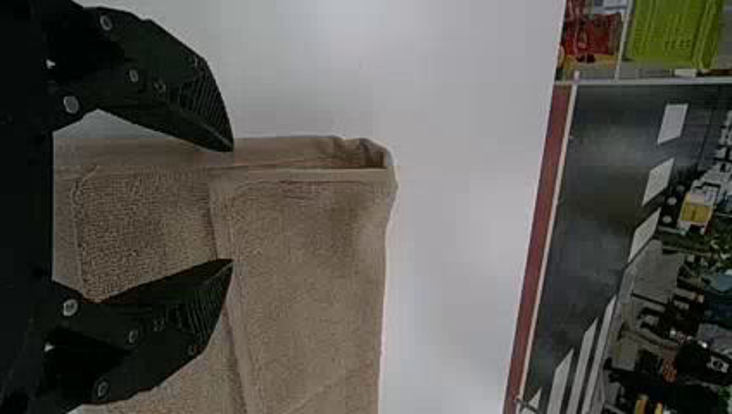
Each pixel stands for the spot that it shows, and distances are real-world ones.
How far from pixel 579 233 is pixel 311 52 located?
3899 millimetres

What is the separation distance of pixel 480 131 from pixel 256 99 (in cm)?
25.3

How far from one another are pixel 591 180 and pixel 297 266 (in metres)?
3.845

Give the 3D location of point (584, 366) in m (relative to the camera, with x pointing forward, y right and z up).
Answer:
(4.972, 2.930, -2.169)

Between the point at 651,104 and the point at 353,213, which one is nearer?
the point at 353,213

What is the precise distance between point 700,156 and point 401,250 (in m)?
10.262

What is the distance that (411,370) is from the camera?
1.311ft

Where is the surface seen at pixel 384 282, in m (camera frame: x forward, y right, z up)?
(0.304, 0.015, -0.062)

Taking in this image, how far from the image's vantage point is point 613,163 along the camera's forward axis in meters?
3.840

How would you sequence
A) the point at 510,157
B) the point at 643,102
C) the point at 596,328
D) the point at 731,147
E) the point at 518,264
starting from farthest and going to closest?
1. the point at 731,147
2. the point at 596,328
3. the point at 643,102
4. the point at 518,264
5. the point at 510,157

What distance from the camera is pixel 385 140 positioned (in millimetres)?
293

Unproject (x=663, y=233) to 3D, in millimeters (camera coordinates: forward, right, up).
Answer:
(7035, 5660, -542)

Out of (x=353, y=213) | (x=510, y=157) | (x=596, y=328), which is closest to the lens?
(x=353, y=213)

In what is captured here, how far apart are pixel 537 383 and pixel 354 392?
4.111m

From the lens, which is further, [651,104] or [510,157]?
[651,104]

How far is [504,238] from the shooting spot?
0.487 meters

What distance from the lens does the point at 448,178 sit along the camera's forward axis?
0.366 metres

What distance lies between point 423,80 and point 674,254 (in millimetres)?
8717

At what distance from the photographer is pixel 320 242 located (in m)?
0.260

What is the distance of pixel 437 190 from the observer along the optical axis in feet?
1.174

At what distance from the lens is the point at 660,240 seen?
23.134 ft

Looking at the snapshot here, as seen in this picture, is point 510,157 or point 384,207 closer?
point 384,207

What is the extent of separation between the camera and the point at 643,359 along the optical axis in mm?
5845
